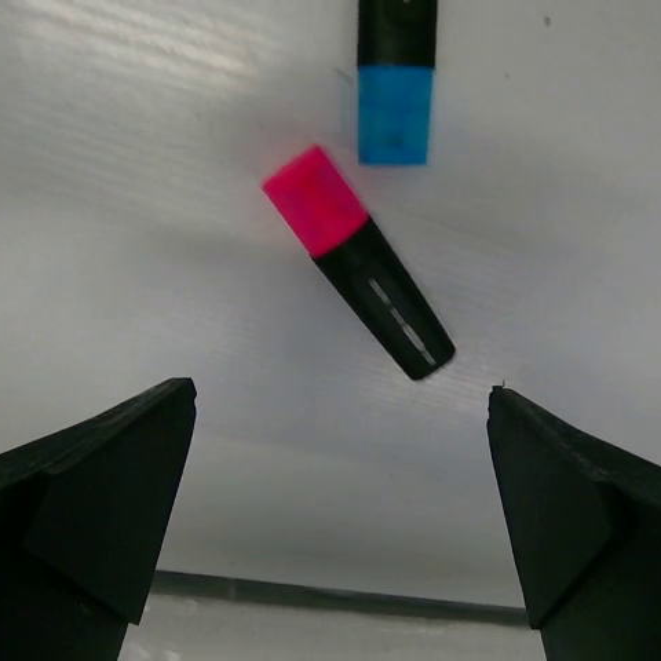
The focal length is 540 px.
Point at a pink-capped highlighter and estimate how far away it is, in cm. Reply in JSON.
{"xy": [309, 192], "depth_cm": 19.0}
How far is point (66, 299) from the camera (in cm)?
20.7
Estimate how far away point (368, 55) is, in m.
0.179
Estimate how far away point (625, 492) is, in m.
0.075
